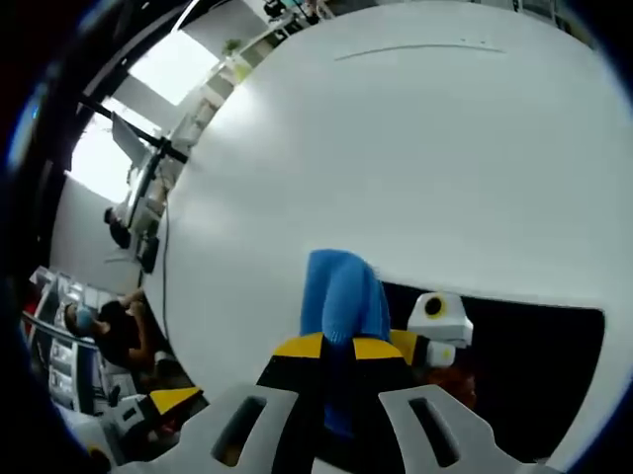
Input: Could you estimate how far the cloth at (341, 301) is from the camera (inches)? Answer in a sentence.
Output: Its depth is about 4.4in.
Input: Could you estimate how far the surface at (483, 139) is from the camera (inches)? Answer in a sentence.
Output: Its depth is about 4.9in.
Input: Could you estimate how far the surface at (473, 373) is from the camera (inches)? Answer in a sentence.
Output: Its depth is about 3.3in.
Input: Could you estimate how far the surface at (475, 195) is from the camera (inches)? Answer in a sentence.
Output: Its depth is about 4.7in.
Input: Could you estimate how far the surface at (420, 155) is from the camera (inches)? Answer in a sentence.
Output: Its depth is about 5.9in.
